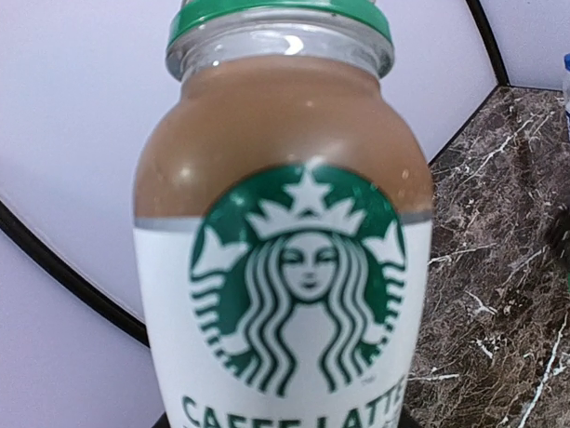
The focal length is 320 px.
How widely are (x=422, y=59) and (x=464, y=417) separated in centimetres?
74.7

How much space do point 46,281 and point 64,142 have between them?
0.26 meters

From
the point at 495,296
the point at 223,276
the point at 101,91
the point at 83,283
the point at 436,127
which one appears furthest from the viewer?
the point at 436,127

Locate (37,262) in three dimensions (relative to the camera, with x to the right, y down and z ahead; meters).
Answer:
(-0.467, 0.094, 0.472)

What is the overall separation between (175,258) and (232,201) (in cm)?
1.5

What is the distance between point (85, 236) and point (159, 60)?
355 mm

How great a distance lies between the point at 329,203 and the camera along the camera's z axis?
0.05 metres

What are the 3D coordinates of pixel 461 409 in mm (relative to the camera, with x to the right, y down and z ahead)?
(243, 267, 333)

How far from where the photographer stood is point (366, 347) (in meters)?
0.05

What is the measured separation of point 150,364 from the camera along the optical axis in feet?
1.88

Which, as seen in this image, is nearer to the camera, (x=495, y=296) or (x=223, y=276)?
(x=223, y=276)

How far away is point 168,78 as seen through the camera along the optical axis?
1.635 feet

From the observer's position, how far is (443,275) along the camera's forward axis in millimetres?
512

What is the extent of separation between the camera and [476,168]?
62.6cm

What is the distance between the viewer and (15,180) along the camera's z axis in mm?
440

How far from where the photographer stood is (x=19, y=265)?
43.5cm

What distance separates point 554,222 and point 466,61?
0.54 metres

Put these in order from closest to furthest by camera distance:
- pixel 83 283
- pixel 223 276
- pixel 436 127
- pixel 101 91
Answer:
pixel 223 276, pixel 101 91, pixel 83 283, pixel 436 127

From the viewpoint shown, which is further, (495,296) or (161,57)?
(161,57)

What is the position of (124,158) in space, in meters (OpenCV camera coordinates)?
(-0.287, -0.099, 0.515)

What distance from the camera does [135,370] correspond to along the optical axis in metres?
0.55

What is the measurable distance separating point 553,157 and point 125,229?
87.6cm
